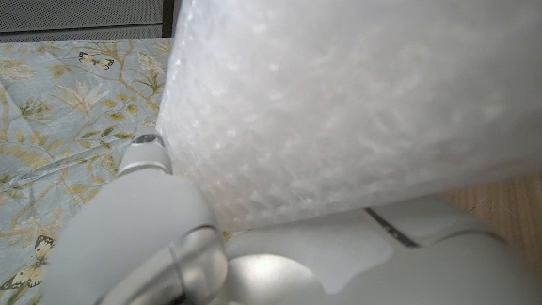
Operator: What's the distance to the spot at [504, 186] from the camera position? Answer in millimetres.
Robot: 275 millimetres.
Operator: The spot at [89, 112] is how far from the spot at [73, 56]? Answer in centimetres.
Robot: 19 centimetres.
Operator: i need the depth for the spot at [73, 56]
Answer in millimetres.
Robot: 583 millimetres.
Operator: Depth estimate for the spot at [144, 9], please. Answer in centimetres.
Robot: 138 centimetres.
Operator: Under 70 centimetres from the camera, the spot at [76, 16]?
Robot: No.
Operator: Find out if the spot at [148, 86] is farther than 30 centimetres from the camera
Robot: Yes.
